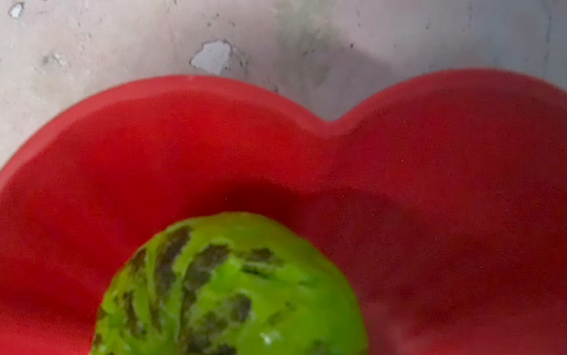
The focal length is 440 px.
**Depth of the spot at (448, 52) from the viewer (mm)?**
161 millimeters

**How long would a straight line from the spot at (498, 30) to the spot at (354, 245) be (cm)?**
8.3 centimeters

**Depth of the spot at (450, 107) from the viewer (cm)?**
10.8 centimeters

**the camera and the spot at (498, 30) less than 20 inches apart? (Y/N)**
Y

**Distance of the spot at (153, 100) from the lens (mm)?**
89 millimeters

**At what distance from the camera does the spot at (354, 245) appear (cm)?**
14.0 centimeters

